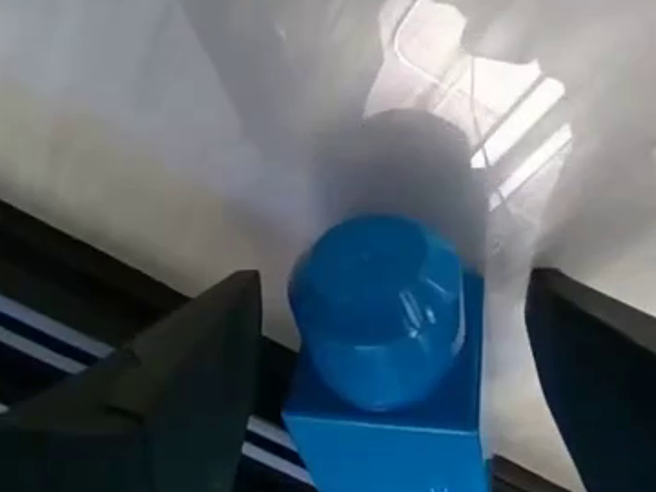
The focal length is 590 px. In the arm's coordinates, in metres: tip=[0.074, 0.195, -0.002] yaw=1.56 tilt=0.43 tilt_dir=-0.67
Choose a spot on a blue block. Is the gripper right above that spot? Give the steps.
Blue block: at (385, 358)
Going straight down, the gripper lands at: (393, 304)
Offset right in the picture ~ 0.003 m
Offset up in the picture ~ 0.015 m, ignoring height (the point only appears below the landing spot because of the viewpoint)
Picture right, in the arm's axes = (cos(yaw), sin(yaw)) = (cos(1.56), sin(1.56)) = (0.011, 1.000)
Picture up, in the arm's axes = (-sin(yaw), cos(yaw)) = (-1.000, 0.011)
Move = offset right * picture right + offset up * picture up = 0.003 * (0.011, 1.000) + 0.015 * (-1.000, 0.011) = (-0.015, 0.003) m
Target = tip + move = (0.074, 0.195) + (-0.015, 0.003) = (0.059, 0.198) m
Distance to move = sqrt((-0.015)**2 + 0.003**2) = 0.015 m
Lined up (within 0.02 m)? 0.015 < 0.02, so yes
